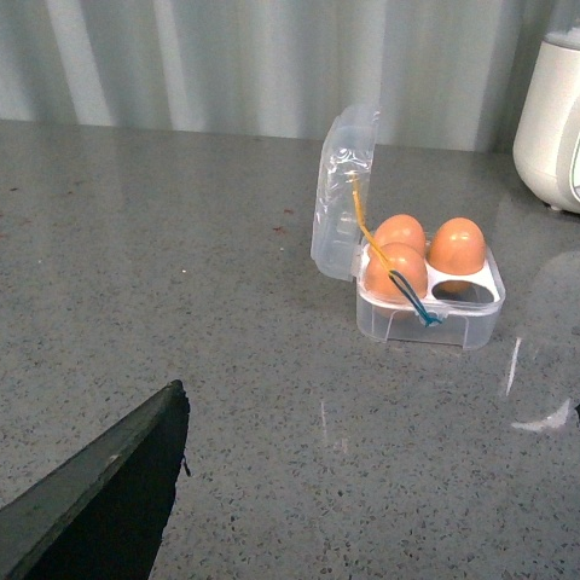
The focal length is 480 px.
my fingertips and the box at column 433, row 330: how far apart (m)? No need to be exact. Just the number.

0.23

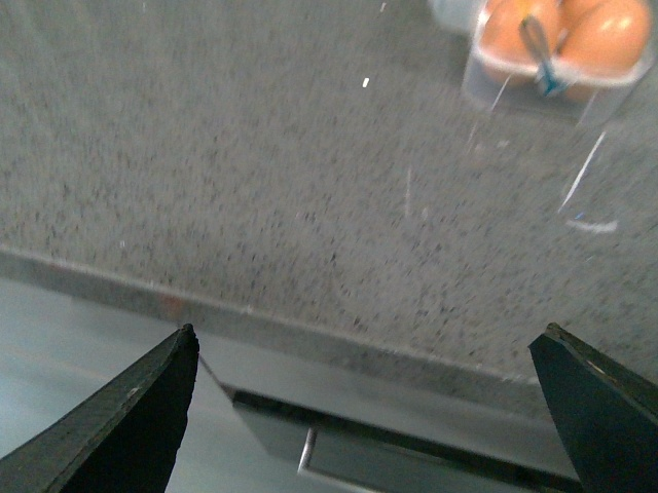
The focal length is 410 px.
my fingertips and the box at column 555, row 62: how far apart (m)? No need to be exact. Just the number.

0.22

